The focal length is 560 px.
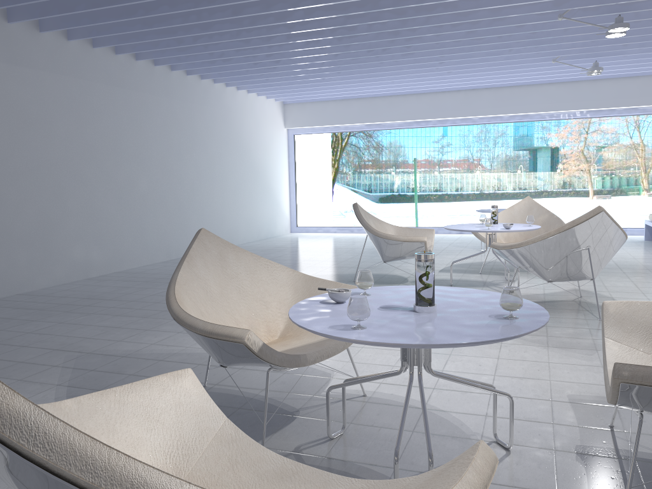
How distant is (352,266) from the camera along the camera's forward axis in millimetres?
6422

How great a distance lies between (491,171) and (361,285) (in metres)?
9.79

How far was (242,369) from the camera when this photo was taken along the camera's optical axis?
9.59 ft

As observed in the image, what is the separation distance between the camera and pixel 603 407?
7.66 ft

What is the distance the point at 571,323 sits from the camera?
3674 mm

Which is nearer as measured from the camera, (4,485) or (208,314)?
(4,485)

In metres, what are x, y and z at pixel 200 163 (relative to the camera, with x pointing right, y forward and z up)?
(-1.79, 8.04, 1.15)

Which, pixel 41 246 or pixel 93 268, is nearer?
pixel 41 246

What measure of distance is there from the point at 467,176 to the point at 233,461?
35.0 ft

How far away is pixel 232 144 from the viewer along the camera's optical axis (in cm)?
887

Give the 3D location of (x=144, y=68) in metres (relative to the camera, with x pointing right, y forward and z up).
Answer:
(-2.21, 6.87, 2.14)

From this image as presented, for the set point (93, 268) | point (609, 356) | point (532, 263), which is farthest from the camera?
point (93, 268)

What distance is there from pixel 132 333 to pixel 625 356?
290cm

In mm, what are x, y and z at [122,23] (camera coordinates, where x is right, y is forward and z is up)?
(-1978, 5490, 2151)

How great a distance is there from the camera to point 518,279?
4.69 meters

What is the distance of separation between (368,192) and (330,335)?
1069 cm

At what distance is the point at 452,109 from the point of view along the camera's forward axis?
961 centimetres

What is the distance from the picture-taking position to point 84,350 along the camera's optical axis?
11.0 feet

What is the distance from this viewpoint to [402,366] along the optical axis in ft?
6.16

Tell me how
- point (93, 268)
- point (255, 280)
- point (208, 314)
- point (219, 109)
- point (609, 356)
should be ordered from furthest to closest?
point (219, 109)
point (93, 268)
point (255, 280)
point (208, 314)
point (609, 356)

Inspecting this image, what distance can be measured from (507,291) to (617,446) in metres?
0.82

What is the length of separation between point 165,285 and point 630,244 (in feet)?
20.6

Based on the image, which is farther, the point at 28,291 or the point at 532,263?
the point at 28,291
